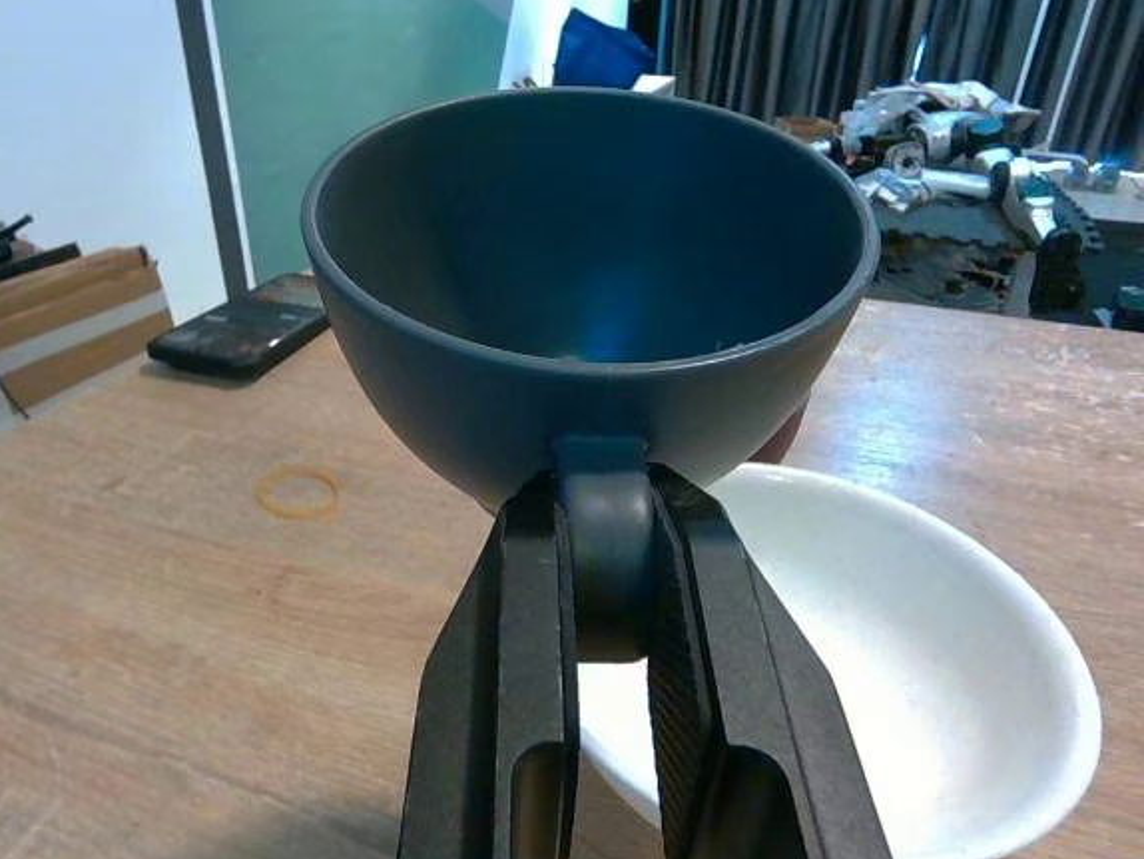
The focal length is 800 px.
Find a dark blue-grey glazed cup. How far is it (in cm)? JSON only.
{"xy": [549, 264], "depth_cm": 18.0}
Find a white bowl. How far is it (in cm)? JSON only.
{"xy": [965, 686], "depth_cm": 23.2}
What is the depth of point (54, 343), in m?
0.82
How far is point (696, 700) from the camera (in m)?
0.07
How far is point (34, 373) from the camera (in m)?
0.81
